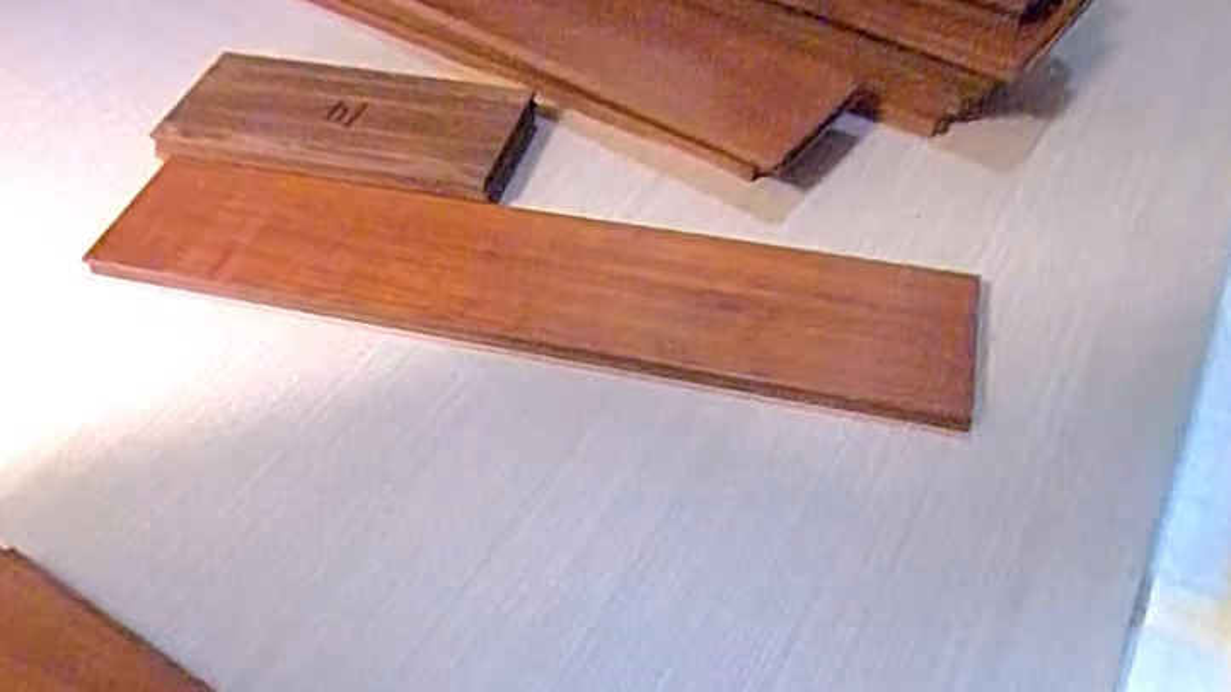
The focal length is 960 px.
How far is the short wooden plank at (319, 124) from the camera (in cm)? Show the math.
Edges: (176, 102), (526, 149)
Physical size ≈ 30.2 cm
Size in the image = √((526 - 176)² + (149 - 102)²) = 353 px
Distance = focal length × physical size / size in the image = 960 × 30.2 / 353 = 82.1 cm
